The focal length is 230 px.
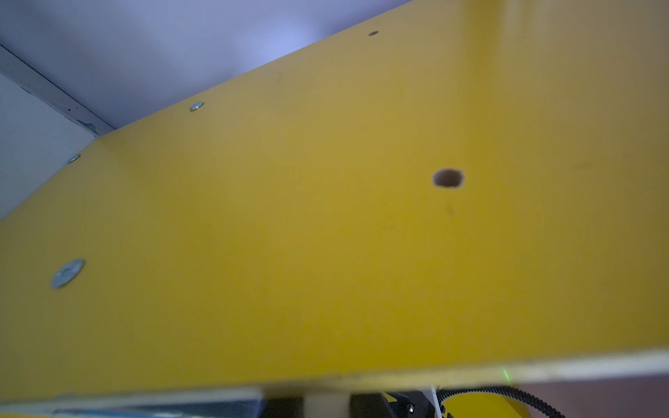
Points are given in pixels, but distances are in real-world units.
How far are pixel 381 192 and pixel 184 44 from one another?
0.244 metres

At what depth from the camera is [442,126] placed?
6.9 centimetres

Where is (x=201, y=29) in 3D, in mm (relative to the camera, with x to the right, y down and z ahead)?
(-109, -142, 202)

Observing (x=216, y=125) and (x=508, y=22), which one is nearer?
(x=508, y=22)

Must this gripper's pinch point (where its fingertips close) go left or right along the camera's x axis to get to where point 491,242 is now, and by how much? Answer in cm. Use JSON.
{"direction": "right", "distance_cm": 3.2}

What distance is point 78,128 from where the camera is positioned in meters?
0.220

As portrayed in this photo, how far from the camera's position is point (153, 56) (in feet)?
0.709

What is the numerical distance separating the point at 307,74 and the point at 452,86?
0.284 ft

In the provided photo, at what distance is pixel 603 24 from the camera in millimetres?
72

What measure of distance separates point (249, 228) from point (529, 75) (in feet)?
0.308

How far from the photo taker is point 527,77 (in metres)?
0.070

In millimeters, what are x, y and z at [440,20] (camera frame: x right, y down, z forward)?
(58, -90, 121)

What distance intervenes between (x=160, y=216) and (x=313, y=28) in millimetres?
196

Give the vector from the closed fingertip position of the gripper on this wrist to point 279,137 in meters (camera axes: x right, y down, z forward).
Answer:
(-0.020, -0.078, 0.004)

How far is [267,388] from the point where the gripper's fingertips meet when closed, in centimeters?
5.6

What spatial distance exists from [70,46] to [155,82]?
0.201ft

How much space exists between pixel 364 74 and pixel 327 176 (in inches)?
2.52

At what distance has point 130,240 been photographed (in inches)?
3.43

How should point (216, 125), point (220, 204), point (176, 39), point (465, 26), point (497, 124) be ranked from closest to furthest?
1. point (497, 124)
2. point (220, 204)
3. point (465, 26)
4. point (216, 125)
5. point (176, 39)

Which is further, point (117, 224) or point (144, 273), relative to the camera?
point (117, 224)

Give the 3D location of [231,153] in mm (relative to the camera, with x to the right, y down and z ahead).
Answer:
(-43, -22, 104)

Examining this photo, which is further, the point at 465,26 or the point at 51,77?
the point at 51,77

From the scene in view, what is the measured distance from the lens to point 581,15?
79 mm

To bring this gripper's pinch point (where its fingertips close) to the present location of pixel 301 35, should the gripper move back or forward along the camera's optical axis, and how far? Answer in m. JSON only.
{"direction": "forward", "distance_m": 0.117}

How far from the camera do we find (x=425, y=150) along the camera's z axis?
65mm

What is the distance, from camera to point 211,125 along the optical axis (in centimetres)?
13.8

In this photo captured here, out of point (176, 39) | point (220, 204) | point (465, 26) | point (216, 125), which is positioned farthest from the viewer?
point (176, 39)
